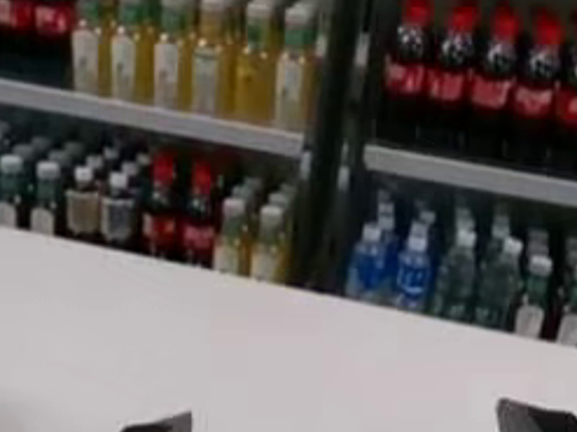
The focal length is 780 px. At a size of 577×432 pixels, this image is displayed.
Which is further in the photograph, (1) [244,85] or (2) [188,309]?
(1) [244,85]

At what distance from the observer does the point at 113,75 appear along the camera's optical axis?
1.39m

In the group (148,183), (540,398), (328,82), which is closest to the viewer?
(540,398)

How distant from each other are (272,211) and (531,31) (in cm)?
54.5

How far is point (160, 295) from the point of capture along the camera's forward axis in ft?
1.96

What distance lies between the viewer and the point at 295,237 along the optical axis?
1327mm

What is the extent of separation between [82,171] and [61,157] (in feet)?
0.31

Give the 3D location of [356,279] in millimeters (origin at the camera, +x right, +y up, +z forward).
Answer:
(122, -114, 1380)

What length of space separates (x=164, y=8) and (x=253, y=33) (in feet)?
0.51

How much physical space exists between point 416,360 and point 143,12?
99.1cm

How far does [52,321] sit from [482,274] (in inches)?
37.21

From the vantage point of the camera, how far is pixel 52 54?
4.652ft

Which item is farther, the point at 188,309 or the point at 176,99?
the point at 176,99

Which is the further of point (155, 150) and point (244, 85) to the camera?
point (155, 150)

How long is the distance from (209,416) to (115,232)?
3.393 feet

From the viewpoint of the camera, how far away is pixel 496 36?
4.137 ft

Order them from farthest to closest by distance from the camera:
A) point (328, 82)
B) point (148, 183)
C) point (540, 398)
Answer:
point (148, 183) → point (328, 82) → point (540, 398)

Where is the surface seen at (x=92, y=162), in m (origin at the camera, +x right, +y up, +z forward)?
(-0.375, 0.101, 1.518)

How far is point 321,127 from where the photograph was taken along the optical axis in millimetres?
1232

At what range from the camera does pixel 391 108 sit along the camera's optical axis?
1306mm

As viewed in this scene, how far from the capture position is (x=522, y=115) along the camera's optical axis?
127.2 cm

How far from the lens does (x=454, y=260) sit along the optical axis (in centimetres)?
134.5

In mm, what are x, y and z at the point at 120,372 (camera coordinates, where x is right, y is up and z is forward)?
(-109, -102, 505)
